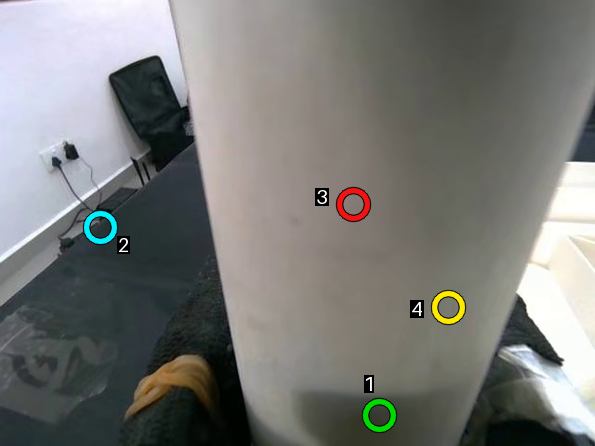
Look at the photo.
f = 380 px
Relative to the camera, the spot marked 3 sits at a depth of 56 mm.
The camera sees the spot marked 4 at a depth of 59 mm.
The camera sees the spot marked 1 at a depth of 65 mm.
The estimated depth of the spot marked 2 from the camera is 353 mm.
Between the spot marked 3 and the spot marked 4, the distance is 22 mm.
